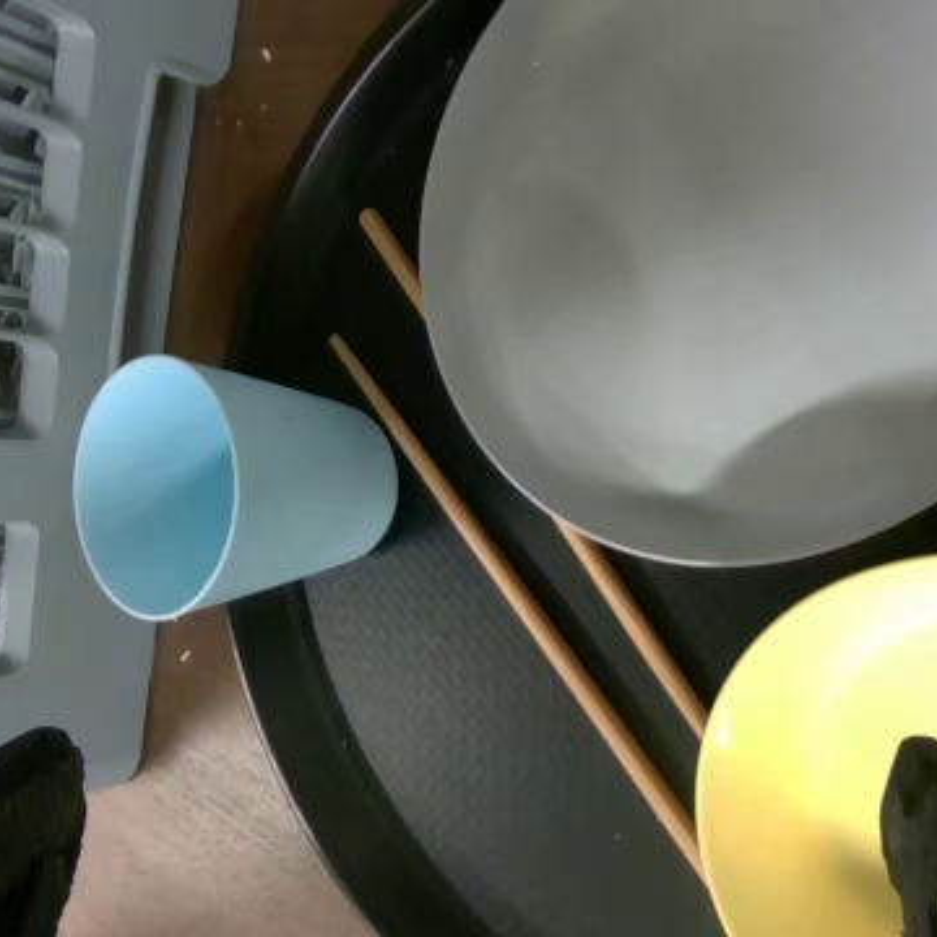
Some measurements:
Question: Question for the scene: gripper goes 30 cm ahead in its facing direction — is the blue cup still beyond it? (yes/no)
Answer: No.

Question: Tell me if the tool tip is pointed at the thin wooden chopstick at (391, 251) with no more than 2 cm of miss. (yes/no)
Answer: No.

Question: Where does the bowl at (789, 206) sit, left or right, with respect to the gripper?
Answer: It's right for the bowl at (789, 206).

Question: Could you work out how far sideways the hand must move to line up with the blue cup?
Answer: Roughly 6.3 cm left for the blue cup.

Question: Along the gripper's pointing direction, how far is the fingertip plane from the bowl at (789, 206)?
Answer: 16.1 cm forward.

